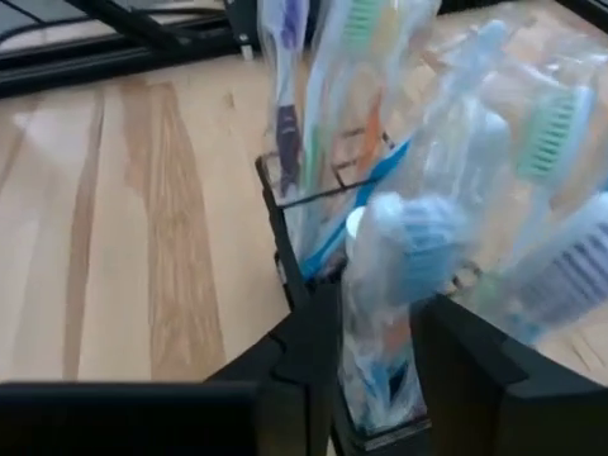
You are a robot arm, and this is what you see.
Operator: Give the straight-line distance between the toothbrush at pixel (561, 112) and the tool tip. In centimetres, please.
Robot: 7.7
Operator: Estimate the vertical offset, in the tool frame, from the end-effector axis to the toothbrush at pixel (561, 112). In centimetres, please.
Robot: 4.6 up
